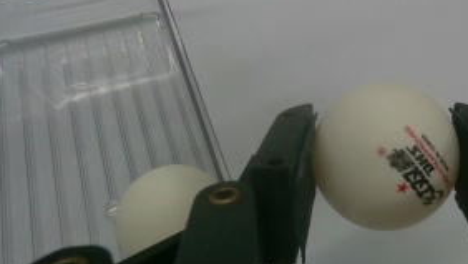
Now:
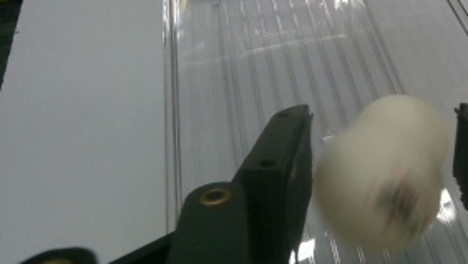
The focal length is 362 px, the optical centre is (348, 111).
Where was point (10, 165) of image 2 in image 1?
out of view
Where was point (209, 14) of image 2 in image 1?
out of view
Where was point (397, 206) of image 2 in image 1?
moved
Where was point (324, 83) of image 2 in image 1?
[117, 142]
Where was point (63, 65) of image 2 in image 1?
out of view
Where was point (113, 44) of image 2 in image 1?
out of view
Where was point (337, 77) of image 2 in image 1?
[134, 133]
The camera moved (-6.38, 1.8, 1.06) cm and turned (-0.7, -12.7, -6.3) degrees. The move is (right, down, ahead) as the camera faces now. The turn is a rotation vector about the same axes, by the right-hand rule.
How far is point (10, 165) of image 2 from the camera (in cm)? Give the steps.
In image 1: out of view, so can't triangulate
Estimated depth ≈ 17.5 cm
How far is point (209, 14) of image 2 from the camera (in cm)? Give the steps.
In image 1: out of view, so can't triangulate
Estimated depth ≈ 22.1 cm
